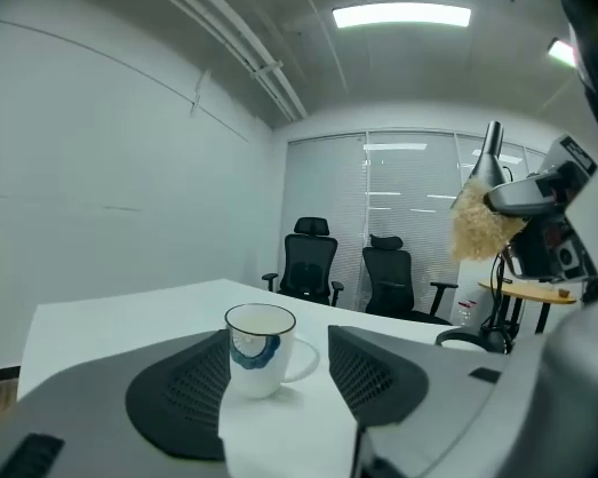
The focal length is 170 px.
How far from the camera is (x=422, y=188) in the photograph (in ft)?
5.75

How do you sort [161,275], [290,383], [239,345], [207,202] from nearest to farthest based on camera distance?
[239,345]
[290,383]
[161,275]
[207,202]

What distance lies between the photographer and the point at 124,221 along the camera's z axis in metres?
0.84

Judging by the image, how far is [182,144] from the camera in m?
1.19

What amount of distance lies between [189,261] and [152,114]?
4.209 feet

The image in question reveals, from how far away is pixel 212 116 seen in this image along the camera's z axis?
1.43 m

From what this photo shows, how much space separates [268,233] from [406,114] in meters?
2.46

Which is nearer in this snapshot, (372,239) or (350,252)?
(372,239)

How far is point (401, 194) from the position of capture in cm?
184.1

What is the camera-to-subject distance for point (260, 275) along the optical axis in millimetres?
2403

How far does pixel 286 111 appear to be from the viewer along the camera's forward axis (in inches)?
83.18

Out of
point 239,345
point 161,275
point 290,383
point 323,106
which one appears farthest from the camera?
point 323,106

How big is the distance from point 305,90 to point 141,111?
7.803ft

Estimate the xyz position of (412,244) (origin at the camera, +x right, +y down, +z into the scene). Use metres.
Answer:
(1.267, 0.049, 1.784)

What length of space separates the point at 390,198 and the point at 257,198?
1645 mm

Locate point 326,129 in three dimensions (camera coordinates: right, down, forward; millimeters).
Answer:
(399, -1495, 2165)

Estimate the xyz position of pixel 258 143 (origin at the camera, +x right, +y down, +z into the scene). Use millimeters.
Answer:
(-531, -1335, 2191)

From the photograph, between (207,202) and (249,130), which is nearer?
(207,202)

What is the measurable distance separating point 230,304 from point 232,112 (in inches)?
85.68

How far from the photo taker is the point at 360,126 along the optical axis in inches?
78.98

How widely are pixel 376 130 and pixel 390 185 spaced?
2.409 ft

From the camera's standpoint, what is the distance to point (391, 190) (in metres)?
1.88

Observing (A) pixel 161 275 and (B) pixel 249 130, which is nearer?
(A) pixel 161 275
